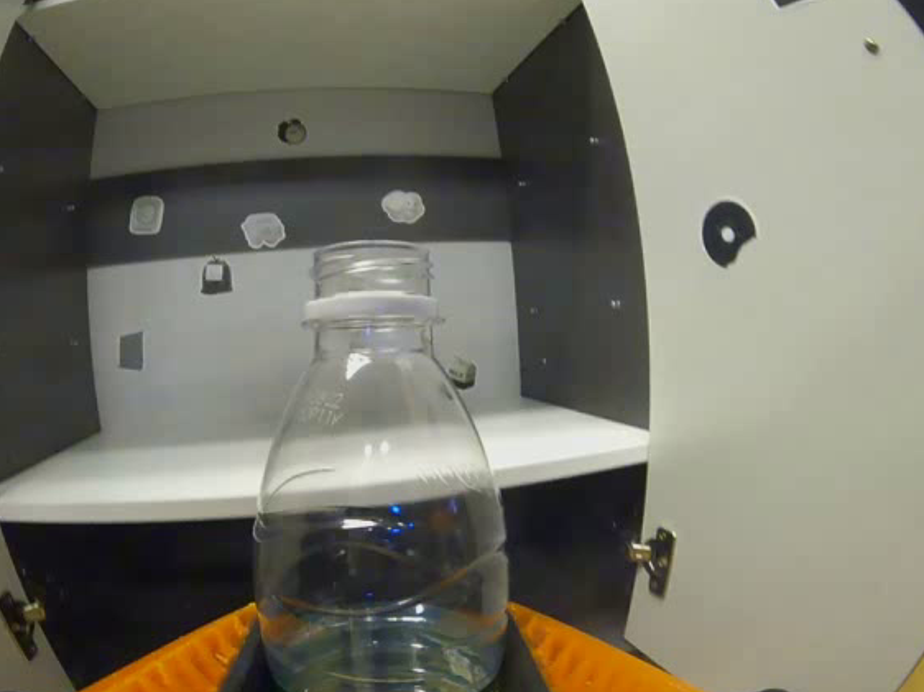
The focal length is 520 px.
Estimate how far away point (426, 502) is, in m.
0.10
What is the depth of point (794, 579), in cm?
20.2
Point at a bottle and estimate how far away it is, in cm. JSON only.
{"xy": [380, 551], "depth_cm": 10.1}
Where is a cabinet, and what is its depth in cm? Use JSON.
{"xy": [298, 25], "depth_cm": 38.7}
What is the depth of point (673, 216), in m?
0.29
